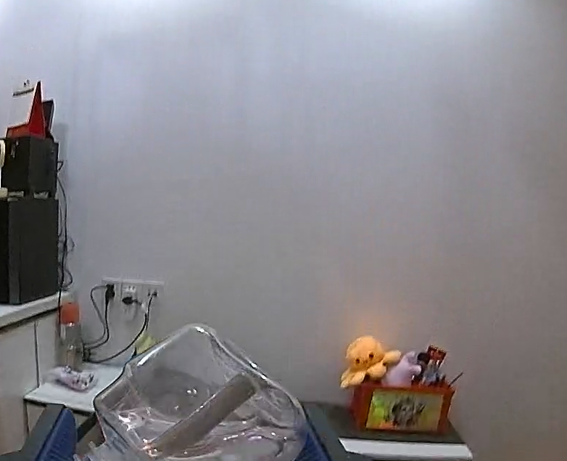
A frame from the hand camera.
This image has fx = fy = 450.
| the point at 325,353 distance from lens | 4.9ft |
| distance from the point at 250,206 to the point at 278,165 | 0.6ft |
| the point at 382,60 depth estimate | 5.0ft |
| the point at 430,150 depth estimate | 5.0ft |
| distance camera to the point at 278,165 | 5.0ft |
